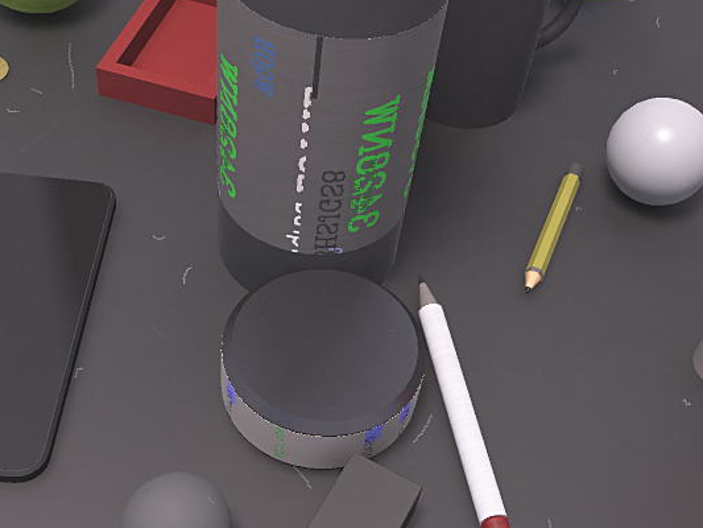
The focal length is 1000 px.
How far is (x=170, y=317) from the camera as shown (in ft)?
1.498

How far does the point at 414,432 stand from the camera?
1.409ft

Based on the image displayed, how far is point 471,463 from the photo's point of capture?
410 millimetres

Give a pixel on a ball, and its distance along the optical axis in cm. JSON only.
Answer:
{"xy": [176, 527], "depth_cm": 35.1}

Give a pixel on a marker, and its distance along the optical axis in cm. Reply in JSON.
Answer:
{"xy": [466, 429], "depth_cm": 42.0}

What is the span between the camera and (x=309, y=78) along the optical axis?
0.364 m

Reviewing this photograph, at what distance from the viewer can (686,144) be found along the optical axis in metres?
0.495

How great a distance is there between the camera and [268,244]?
0.438 m

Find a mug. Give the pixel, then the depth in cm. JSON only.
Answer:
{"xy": [497, 29], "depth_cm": 51.0}
